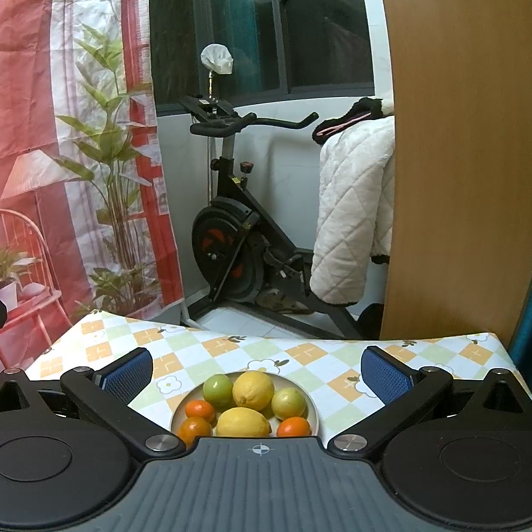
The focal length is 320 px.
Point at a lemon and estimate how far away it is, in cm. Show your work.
Location: (253, 389)
Edge pixels: (233, 385), (273, 394)
Size in pixels = sqrt((273 - 233)**2 + (394 - 385)**2) = 41 px
Real size ~ 5.4 cm
Depth = focal length * real size / size in pixels = 320 * 5.4 / 41 = 42.1 cm
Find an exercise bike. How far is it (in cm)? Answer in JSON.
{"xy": [241, 250], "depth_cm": 137.0}
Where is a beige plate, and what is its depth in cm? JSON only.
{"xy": [279, 382], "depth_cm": 45.3}
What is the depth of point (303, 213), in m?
1.450
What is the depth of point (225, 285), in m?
1.559
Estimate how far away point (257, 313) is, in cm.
153.7
